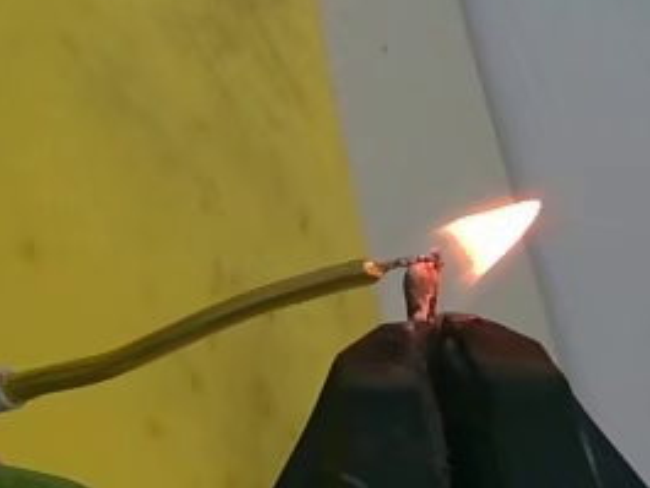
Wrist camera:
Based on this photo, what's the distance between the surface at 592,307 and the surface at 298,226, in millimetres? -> I get 347 millimetres.
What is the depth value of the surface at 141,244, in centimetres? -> The depth is 29.9 centimetres.
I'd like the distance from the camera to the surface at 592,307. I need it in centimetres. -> 66.6 centimetres or so.
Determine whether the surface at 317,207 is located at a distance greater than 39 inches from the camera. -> no
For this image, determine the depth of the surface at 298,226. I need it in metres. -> About 0.386 metres from the camera.
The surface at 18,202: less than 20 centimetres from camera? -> no
